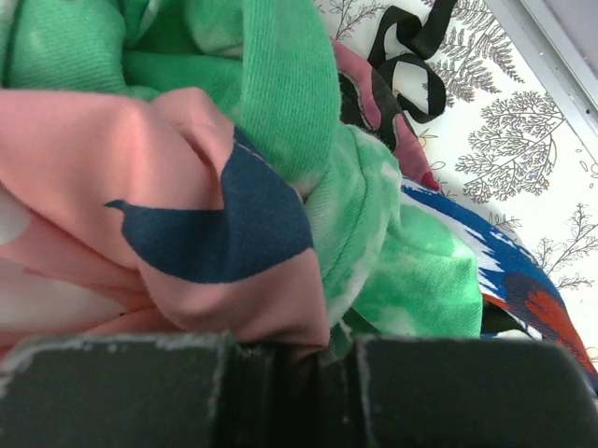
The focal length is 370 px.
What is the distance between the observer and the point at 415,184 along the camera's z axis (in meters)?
0.212

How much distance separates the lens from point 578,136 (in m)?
0.203

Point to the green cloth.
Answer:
(402, 271)

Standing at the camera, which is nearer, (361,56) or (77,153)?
(77,153)

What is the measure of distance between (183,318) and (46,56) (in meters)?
0.062

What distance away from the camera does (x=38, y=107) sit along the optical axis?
6.2cm

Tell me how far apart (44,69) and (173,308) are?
2.29 inches

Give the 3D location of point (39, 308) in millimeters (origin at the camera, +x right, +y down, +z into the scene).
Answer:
(-53, 16, 73)

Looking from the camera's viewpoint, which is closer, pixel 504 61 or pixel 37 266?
pixel 37 266

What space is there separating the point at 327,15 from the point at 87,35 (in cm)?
18.5

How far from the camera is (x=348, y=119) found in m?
0.219

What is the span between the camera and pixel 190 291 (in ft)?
0.226

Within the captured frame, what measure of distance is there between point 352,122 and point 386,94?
0.081 ft

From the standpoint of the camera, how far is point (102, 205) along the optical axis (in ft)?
0.225

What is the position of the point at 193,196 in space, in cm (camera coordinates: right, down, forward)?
(-2.0, -0.6, 6.9)

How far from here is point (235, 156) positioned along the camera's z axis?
7.0 centimetres

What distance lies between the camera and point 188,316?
71mm

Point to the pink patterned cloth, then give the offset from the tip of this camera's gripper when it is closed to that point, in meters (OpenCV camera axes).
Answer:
(141, 187), offset (-0.027, -0.027, -0.083)
